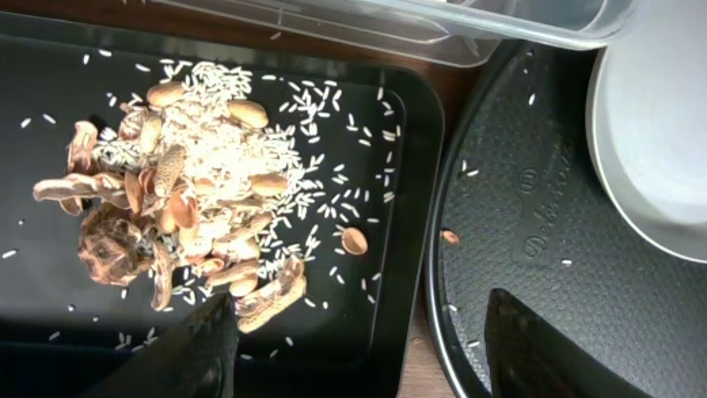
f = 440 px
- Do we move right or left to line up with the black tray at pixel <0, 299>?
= left
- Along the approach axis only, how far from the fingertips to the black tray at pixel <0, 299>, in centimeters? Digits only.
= 10.6
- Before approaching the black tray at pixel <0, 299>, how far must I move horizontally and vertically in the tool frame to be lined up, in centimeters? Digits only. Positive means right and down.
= (-19.5, 9.9)
